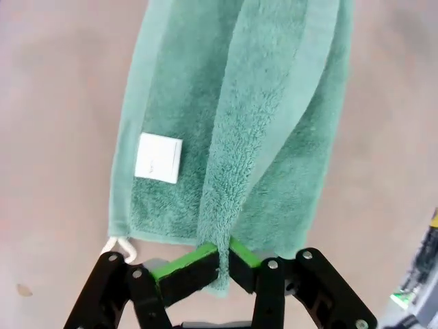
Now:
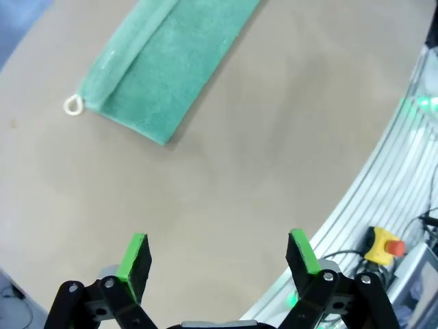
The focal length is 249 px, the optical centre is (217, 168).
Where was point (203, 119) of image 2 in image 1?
[326, 196]
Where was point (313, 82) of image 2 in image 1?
[417, 92]
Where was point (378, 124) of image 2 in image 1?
out of view
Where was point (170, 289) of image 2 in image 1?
out of view
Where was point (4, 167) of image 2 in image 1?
out of view
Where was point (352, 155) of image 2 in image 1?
out of view
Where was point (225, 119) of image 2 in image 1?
[350, 184]
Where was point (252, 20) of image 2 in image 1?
[346, 12]
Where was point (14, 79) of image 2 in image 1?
out of view
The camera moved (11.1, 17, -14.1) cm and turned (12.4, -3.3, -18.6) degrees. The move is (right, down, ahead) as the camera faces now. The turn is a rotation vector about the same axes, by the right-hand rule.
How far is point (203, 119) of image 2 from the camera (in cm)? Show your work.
Match in image 1: (326, 196)
Lens distortion: too large to triangulate
Depth by eye ~ 33.6 cm
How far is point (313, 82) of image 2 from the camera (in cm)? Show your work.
Match in image 1: (417, 92)
Lens distortion: too large to triangulate
Depth by eye ~ 34.7 cm
